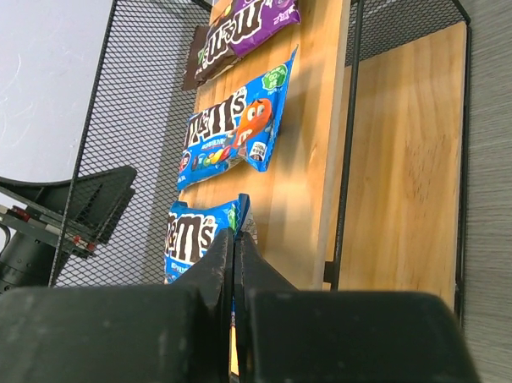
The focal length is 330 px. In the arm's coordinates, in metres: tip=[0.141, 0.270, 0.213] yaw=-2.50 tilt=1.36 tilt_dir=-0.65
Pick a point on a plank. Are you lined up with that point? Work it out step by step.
Plank: at (404, 189)
Spot straight below the gripper: (287, 251)
Offset right in the image ≈ -0.006 m (as if seen from straight overhead; perspective puts the point's pixel right of the landing spot)
Offset up in the image ≈ 0.073 m
Image right, in the arm's axes = (cos(yaw), sin(yaw)) = (cos(-2.50), sin(-2.50)) = (-0.801, -0.598)
Image up, in the arm's axes = (-sin(yaw), cos(yaw)) = (0.598, -0.801)
Move = offset right · image right + offset up · image up = -0.006 · (-0.801, -0.598) + 0.073 · (0.598, -0.801) = (0.048, -0.055) m
Goal = tip + move = (0.141, 0.270) + (0.048, -0.055) = (0.189, 0.215) m
Length of the move = √(0.048² + (-0.055)²) = 0.073 m
Lined up (within 0.02 m)? 0.073 ≥ 0.02, so no
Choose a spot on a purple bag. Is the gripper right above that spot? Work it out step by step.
Purple bag: at (245, 24)
Spot straight below the gripper: (287, 251)
Offset right in the image ≈ -0.005 m
Offset up in the image ≈ 0.141 m
Image right, in the arm's axes = (cos(yaw), sin(yaw)) = (cos(-2.50), sin(-2.50)) = (-0.801, -0.598)
Image up, in the arm's axes = (-sin(yaw), cos(yaw)) = (0.598, -0.801)
Move = offset right · image right + offset up · image up = -0.005 · (-0.801, -0.598) + 0.141 · (0.598, -0.801) = (0.088, -0.110) m
Goal = tip + move = (0.141, 0.270) + (0.088, -0.110) = (0.229, 0.160) m
Length of the move = √(0.088² + (-0.110)²) = 0.141 m
Lined up (within 0.02 m)? 0.141 ≥ 0.02, so no
